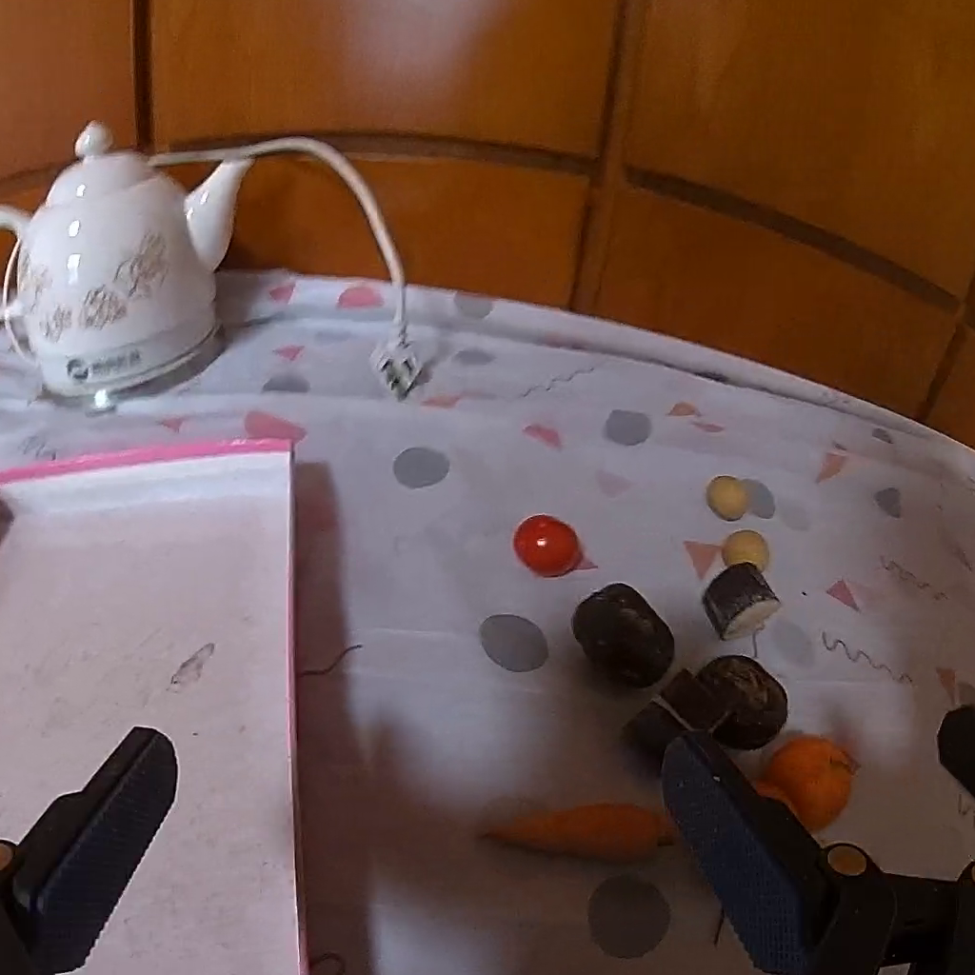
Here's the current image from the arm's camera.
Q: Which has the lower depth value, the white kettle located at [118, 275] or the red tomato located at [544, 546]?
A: the red tomato
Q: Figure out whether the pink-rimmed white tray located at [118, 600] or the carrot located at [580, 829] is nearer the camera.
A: the carrot
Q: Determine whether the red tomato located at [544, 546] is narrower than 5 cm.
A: yes
